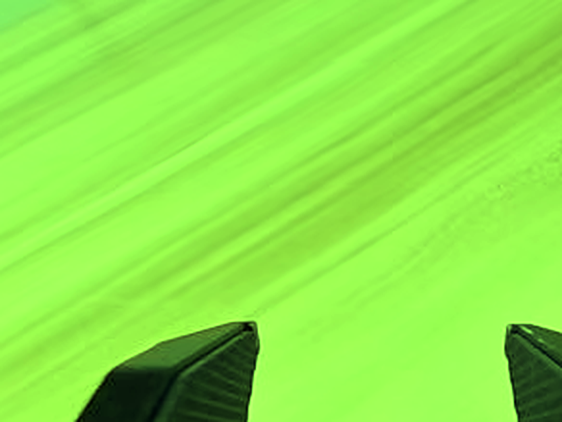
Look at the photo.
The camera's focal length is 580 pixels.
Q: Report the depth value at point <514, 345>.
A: 85 millimeters
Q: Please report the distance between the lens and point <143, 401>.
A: 67 millimeters
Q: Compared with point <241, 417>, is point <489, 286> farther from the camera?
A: Yes
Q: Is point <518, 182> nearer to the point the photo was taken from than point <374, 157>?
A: Yes
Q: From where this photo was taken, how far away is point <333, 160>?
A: 262 millimeters
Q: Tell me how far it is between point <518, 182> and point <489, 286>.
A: 50 millimeters
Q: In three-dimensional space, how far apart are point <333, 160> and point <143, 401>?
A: 203 millimeters
